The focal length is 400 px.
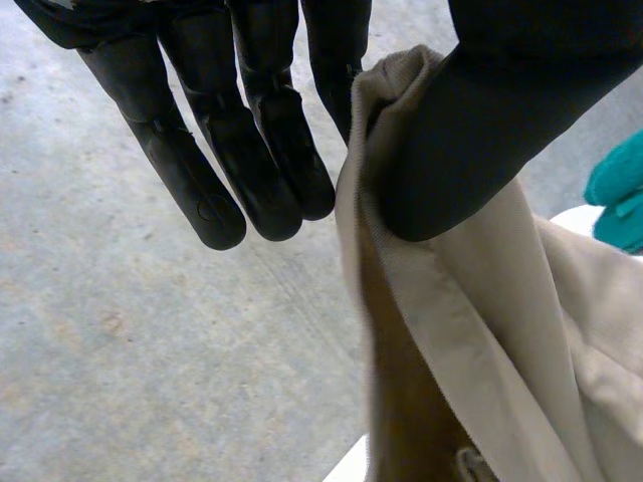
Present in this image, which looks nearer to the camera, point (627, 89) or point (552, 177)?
point (552, 177)

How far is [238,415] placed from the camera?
614mm

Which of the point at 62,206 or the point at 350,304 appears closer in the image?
the point at 62,206

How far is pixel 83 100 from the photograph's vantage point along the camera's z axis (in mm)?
637

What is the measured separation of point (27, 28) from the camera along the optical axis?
0.628m

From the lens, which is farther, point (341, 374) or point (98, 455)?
point (341, 374)

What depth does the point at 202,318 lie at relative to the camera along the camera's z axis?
2.047 feet

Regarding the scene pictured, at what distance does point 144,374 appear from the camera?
58.0 centimetres

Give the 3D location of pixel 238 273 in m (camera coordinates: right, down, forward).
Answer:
(-0.140, 0.049, 0.659)

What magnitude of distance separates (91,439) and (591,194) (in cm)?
86.7

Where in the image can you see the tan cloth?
(502, 332)

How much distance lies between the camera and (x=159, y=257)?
2.039 ft

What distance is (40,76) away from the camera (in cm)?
62.0

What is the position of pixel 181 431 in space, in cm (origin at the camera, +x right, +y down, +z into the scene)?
(-21.0, 27.9, 58.3)

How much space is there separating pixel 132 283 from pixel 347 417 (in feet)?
1.364

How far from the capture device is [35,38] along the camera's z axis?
0.629 meters

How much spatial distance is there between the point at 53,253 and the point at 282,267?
34.5 centimetres

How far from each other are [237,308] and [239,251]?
0.315ft
